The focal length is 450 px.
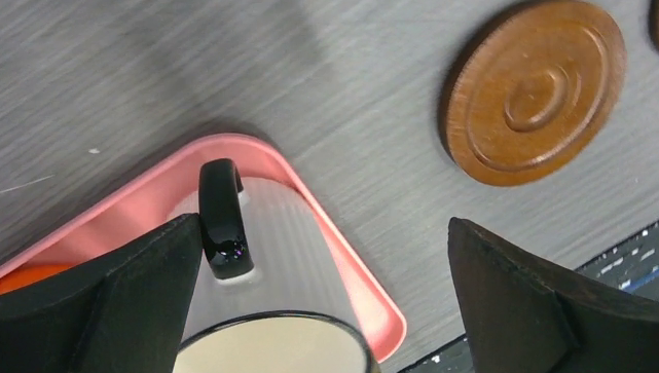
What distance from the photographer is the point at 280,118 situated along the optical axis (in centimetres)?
21.9

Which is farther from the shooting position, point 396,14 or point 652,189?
point 652,189

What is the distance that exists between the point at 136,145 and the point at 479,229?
6.30 inches

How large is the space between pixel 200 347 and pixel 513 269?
0.348 feet

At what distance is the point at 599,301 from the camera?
76 mm

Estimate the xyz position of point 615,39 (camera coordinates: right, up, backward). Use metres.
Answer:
(0.152, 0.078, -0.231)

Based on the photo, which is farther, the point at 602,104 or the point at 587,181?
the point at 587,181

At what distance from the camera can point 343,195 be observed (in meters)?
0.256

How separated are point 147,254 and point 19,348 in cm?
4.4

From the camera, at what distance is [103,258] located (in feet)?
0.345

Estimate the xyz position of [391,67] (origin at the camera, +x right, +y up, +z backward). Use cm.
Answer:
(3.1, 6.0, -21.9)

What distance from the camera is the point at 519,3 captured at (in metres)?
0.217

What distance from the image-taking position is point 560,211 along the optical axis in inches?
12.31

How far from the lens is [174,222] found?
13.3 cm

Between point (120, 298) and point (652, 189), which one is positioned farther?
point (652, 189)

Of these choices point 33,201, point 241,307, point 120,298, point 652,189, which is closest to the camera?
point 120,298

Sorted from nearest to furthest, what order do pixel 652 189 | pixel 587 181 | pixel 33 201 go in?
pixel 33 201 < pixel 587 181 < pixel 652 189

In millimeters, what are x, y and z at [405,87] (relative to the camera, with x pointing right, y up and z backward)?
(39, 51, -228)

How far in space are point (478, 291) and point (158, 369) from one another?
0.278 feet

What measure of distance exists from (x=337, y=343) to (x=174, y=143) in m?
0.120

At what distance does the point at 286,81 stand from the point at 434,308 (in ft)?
0.703

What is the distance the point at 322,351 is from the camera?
170mm

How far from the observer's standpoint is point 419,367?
14.74 inches
